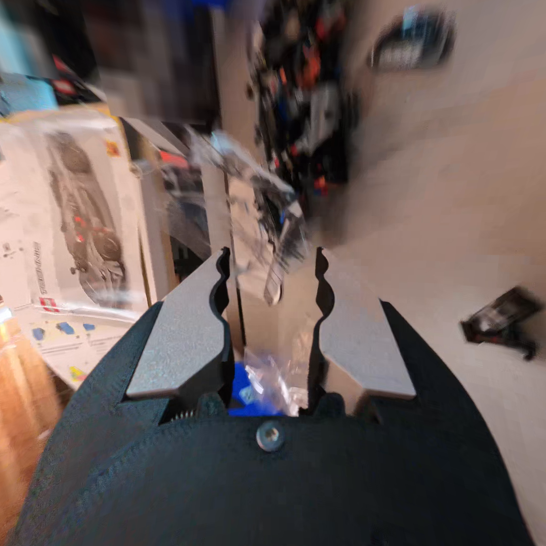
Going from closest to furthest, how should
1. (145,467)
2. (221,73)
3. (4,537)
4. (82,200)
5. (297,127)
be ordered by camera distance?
(145,467) < (297,127) < (82,200) < (221,73) < (4,537)

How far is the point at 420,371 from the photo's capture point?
0.216 feet

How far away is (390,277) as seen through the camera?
0.211m

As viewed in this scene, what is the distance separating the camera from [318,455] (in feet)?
0.151

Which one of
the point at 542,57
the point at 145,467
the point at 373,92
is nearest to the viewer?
the point at 145,467

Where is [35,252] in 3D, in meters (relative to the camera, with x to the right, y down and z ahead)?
(-0.333, -0.029, 0.326)

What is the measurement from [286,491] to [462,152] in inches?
8.08

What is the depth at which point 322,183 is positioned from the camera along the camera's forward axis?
230 millimetres

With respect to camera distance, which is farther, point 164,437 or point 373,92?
point 373,92

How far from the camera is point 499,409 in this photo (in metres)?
0.157

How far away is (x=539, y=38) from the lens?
121 millimetres

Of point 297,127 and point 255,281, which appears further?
point 255,281

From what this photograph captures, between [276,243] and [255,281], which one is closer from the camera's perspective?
[276,243]

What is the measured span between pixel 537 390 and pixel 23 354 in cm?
623.1

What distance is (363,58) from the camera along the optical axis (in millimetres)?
202

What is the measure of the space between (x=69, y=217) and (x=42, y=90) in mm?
7613

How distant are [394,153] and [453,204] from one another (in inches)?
2.52

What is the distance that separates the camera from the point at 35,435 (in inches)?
150.90

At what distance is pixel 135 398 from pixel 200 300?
0.039m

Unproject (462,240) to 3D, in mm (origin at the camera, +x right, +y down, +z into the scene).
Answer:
(131, -23, 161)

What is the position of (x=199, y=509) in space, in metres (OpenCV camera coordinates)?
(-0.013, 0.041, 0.040)

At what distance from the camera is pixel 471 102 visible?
14.7cm

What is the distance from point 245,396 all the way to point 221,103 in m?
0.578
